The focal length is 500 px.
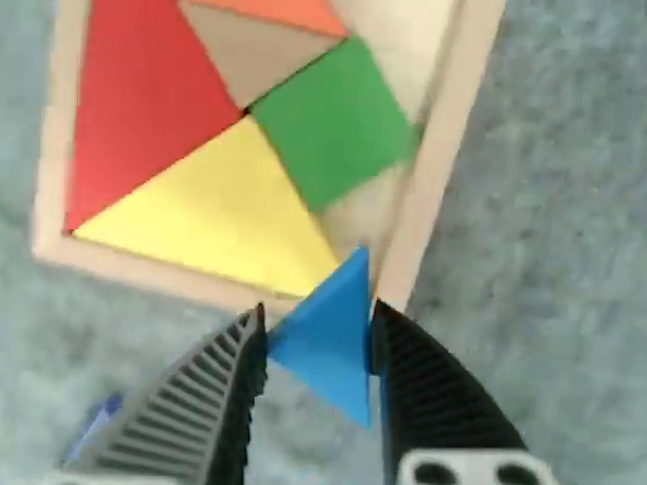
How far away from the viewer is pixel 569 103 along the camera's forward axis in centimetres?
13.5

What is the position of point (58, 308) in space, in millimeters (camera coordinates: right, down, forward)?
(-89, 22, 168)

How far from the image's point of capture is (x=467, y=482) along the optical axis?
7.1cm

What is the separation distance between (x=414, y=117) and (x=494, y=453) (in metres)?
0.09

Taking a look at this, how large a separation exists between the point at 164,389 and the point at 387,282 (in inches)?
2.77

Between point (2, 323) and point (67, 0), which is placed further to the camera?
point (2, 323)

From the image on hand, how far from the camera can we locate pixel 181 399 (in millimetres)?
90

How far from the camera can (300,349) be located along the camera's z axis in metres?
0.12

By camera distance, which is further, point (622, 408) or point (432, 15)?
point (622, 408)

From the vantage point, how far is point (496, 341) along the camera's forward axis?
16.1 cm

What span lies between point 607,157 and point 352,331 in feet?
0.28

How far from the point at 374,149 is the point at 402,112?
0.01 metres

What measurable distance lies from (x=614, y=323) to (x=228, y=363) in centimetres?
12.3

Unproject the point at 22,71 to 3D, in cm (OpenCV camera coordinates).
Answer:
(-8.3, -4.8, 13.8)

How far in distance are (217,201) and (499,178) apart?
79 mm

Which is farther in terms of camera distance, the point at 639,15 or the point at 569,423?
the point at 569,423

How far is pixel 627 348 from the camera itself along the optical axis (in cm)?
16.1

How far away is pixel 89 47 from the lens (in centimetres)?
12.6

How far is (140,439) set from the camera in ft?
0.27

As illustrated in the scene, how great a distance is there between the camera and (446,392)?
3.69 inches

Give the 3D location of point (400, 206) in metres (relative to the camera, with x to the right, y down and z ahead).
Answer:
(0.021, -0.010, 0.136)
